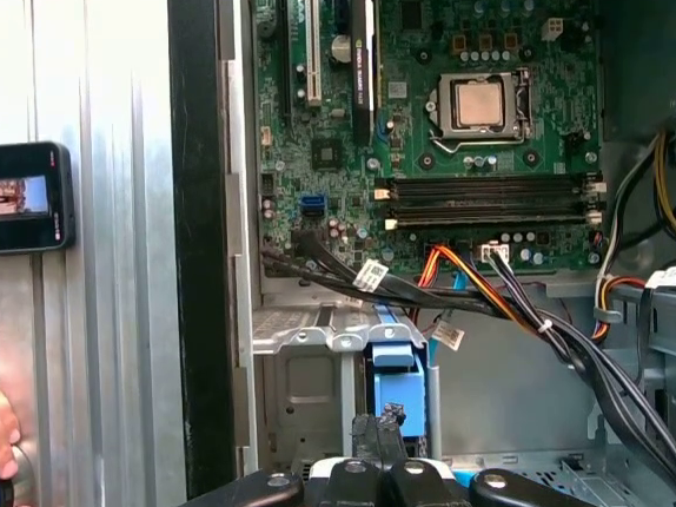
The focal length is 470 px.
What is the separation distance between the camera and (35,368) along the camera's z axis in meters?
0.36

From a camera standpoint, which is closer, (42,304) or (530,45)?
(530,45)

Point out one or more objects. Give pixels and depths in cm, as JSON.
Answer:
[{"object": "phone", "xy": [17, 198], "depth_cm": 34.1}, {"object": "grey drive cage", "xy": [306, 340], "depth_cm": 19.4}]

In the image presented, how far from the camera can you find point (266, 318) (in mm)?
274

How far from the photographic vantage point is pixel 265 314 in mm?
298

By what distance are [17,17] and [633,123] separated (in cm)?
45.2

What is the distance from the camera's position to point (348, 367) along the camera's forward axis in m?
0.20

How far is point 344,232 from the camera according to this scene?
33.1 cm

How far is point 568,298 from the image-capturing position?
342 millimetres

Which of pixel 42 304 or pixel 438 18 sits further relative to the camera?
pixel 42 304

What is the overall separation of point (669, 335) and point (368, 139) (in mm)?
209

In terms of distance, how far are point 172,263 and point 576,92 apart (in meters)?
0.32

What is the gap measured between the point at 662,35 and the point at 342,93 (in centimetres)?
20.1

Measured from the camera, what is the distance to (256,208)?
324 millimetres

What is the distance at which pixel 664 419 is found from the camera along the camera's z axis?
33.5cm

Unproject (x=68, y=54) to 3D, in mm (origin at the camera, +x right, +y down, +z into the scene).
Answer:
(-203, -150, 351)

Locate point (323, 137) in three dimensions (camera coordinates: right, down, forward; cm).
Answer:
(-1.0, -8.2, 33.1)
